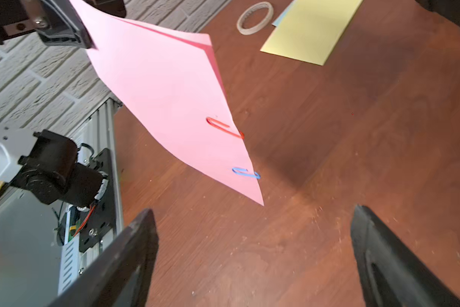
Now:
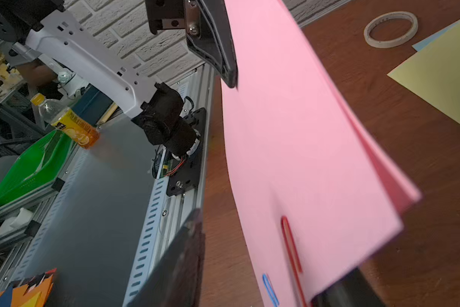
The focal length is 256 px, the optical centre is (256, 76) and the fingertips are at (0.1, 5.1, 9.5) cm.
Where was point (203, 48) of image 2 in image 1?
[57, 34]
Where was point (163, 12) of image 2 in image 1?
[0, 17]
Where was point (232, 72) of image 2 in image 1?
[82, 32]
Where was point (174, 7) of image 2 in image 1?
[12, 9]
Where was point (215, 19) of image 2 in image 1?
out of view
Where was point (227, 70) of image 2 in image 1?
[78, 33]
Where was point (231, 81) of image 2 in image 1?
[85, 41]
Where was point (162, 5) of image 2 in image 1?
out of view
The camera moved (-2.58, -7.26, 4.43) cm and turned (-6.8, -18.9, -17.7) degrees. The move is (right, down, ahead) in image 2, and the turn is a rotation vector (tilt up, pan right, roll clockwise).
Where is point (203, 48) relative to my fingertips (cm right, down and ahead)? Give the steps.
In image 1: (57, 34)
Lens distortion: small
Corrected for the turn = (57, 34) rotated by (6.8, 18.9, 17.7) degrees = (185, -28)
Disparity in y = -28 − 48 = -76 px
Pixels from centre = -28 − 76 = -104 px
Depth = (focal length × move down − pixels from centre × move ahead) / disparity = (256 × (-7.26) − (-104) × 4.43) / (-76) = (-1858.56 − (-460.72)) / (-76) = -1397.84 / (-76) = 18.4 cm
Right of the camera = (x − centre x) × depth / focal length = (203 − 256) × 18.4 / 256 = -3.8 cm
Down from the camera = (y − centre y) × depth / focal length = (48 − 76) × 18.4 / 256 = -2.0 cm
From the fingertips = (right, down, depth) − fingertips = (-3.8, -2.0, 18.4) − (0.1, 5.1, 9.5) = (-3.9, -7.1, 8.9) cm
Is that point where the fingertips would close? no
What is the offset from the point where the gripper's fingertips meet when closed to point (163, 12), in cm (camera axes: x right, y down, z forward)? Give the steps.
In image 1: (0, 17)
Lens distortion: small
Corrected for the turn = (0, 17) rotated by (6.8, 18.9, 17.7) degrees = (150, -52)
Disparity in y = -52 − 12 = -64 px
Pixels from centre = -52 − 76 = -128 px
Depth = (focal length × move down − pixels from centre × move ahead) / disparity = (256 × (-7.26) − (-128) × 4.43) / (-64) = (-1858.56 − (-567.04)) / (-64) = -1291.52 / (-64) = 20.2 cm
Right of the camera ≈ -7.3 cm
Down from the camera ≈ -4.7 cm
From the fingertips = (right, down, depth) − fingertips = (-7.3, -4.7, 20.2) − (0.1, 5.1, 9.5) = (-7.4, -9.8, 10.7) cm
Is that point where the fingertips would close? no
